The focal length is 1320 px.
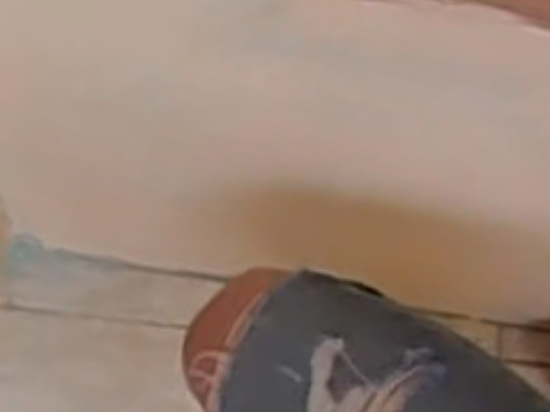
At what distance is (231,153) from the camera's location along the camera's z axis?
3.073 feet

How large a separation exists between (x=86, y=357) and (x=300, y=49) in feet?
1.042

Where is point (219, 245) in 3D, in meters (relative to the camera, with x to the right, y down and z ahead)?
(-0.042, 0.030, 1.005)

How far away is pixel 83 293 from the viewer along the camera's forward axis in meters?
1.058

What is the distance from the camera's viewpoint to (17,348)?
102.8 cm

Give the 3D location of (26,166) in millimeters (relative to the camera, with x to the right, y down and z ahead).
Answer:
(-178, -28, 959)

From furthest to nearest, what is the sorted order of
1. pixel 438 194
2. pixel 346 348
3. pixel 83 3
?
pixel 438 194, pixel 83 3, pixel 346 348

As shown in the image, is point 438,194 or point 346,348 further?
point 438,194

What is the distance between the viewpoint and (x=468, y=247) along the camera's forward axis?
0.974 metres

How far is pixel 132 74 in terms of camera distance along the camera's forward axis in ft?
2.913

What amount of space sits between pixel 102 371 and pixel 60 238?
0.116 metres

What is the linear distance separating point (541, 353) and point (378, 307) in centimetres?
29.8

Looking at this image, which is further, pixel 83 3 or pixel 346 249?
pixel 346 249

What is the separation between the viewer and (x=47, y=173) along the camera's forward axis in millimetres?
964

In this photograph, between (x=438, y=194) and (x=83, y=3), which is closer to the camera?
(x=83, y=3)

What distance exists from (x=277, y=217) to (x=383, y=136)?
115 millimetres

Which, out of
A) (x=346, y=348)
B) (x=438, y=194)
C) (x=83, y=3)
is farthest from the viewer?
(x=438, y=194)

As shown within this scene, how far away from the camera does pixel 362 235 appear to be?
0.982 meters

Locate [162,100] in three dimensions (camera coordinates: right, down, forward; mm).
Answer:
(-77, -72, 905)

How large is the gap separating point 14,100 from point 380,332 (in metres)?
0.332

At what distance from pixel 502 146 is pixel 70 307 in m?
0.373

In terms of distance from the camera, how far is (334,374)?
0.708 meters

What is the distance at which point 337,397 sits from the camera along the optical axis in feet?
2.298
